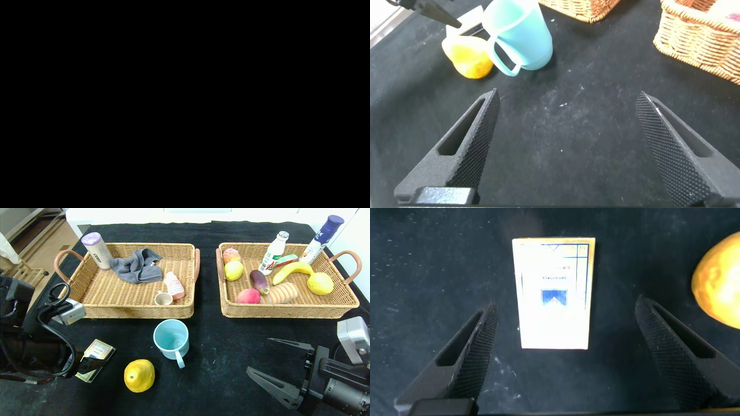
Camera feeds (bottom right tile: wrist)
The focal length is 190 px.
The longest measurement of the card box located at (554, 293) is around 9.5 centimetres.
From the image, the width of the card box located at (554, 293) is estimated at 6.0 centimetres.
